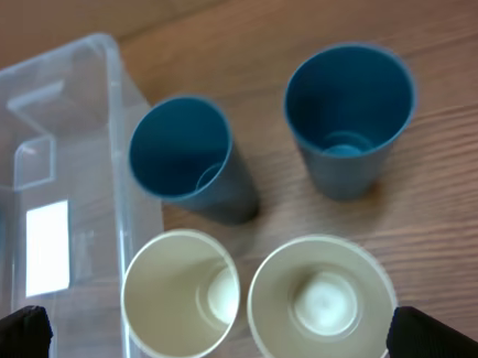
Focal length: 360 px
### How far ahead along the tool axis is the bright blue cup located at (350, 102) from the TCP?
In the gripper's forward direction, the gap from the tips to the bright blue cup located at (350, 102) measures 266 mm.

### Based on the hand-eye camera, up or down to aim at the bright blue cup located at (350, 102)?
The gripper, to aim squarely at the bright blue cup located at (350, 102), must move in the image up.

